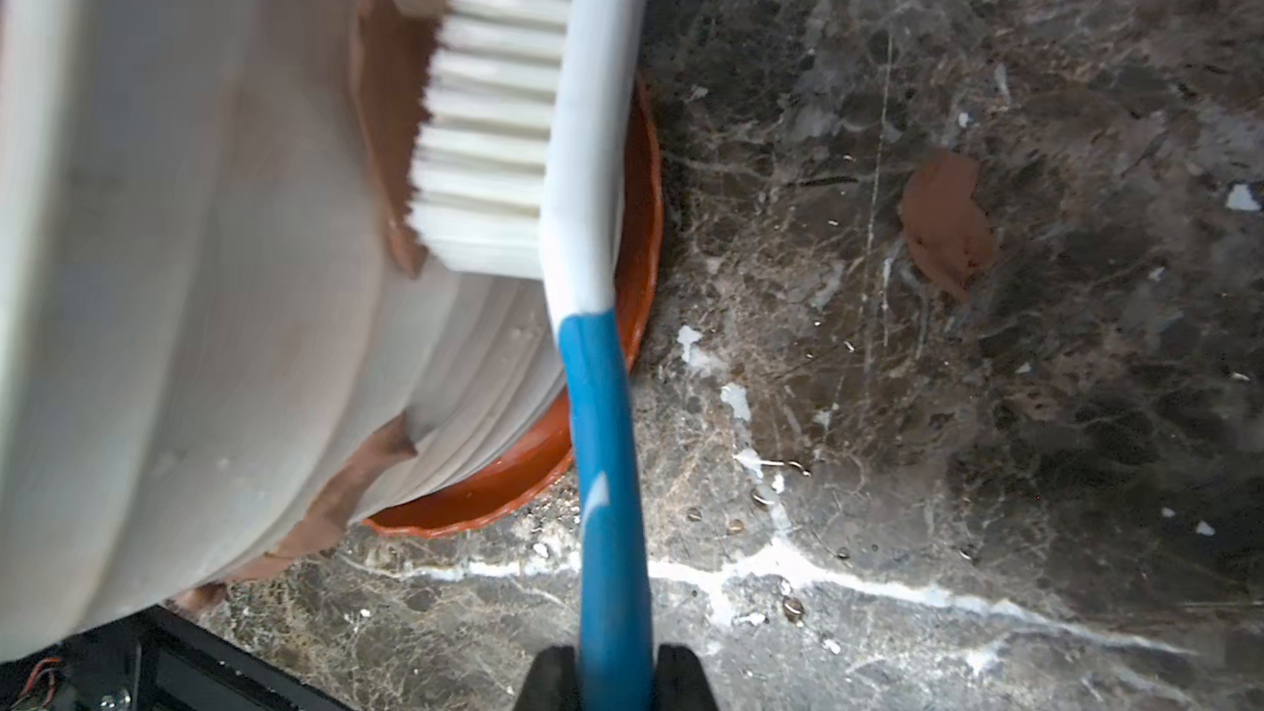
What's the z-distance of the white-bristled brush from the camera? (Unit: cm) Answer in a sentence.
The camera sees the white-bristled brush at a depth of 9.3 cm.
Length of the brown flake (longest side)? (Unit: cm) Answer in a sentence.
At its longest, the brown flake measures roughly 3.9 cm.
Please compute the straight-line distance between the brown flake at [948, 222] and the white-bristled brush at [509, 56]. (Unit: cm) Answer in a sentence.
distance from the brown flake to the white-bristled brush is roughly 14.1 cm
